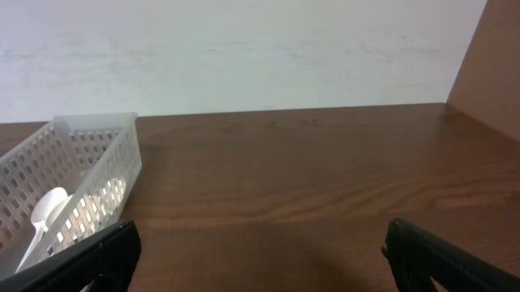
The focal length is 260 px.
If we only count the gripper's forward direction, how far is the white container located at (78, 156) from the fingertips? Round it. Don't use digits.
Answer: twelve inches
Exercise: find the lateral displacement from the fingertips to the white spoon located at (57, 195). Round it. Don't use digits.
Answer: left: ten inches
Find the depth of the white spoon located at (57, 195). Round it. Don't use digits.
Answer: thirteen inches
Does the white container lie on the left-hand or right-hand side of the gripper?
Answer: left
